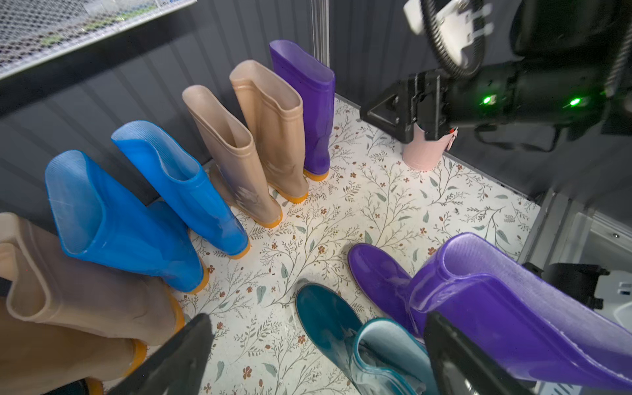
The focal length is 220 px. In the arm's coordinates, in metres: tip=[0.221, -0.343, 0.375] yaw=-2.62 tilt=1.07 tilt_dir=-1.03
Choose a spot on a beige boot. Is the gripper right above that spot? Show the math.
Beige boot: pixel (271, 102)
Where the gripper would land: (325, 348)
Gap right in the image ~ -0.071 m
Gap up in the image ~ 0.290 m
Image right, in the arm's axes = (cos(yaw), sin(yaw)) = (cos(-2.62), sin(-2.62)) = (-0.867, -0.498)
Image up, in the arm's axes = (-sin(yaw), cos(yaw)) = (0.498, -0.867)
Move = gap right * image right + gap up * image up = -0.071 * (-0.867, -0.498) + 0.290 * (0.498, -0.867) = (0.206, -0.216) m
Target = tip + move = (0.221, -0.343) + (0.206, -0.216) = (0.427, -0.559) m
Length of the move = sqrt(0.206**2 + (-0.216)**2) = 0.298 m
Lined up (within 0.02 m)? 0.298 >= 0.02, so no
